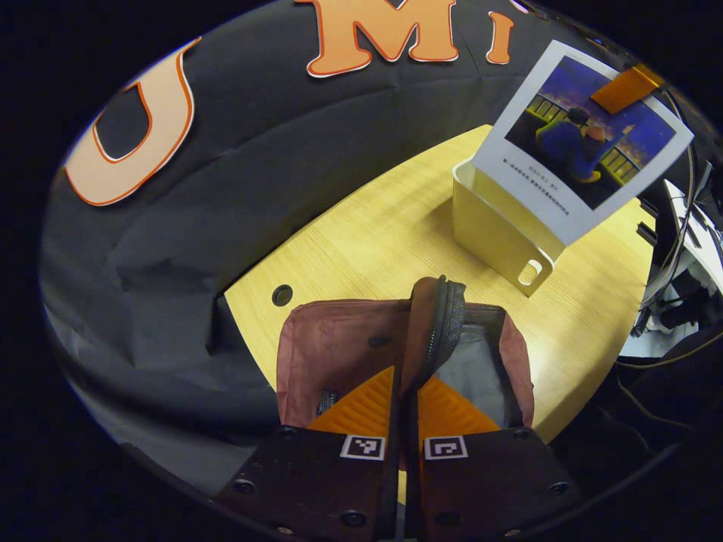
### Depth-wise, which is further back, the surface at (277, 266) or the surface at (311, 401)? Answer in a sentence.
The surface at (277, 266), it's more distant.

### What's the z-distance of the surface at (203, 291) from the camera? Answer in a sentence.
That's 52.3 cm.

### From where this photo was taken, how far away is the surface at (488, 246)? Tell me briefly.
Roughly 40.7 cm from the viewpoint.

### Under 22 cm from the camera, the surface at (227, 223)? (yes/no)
no

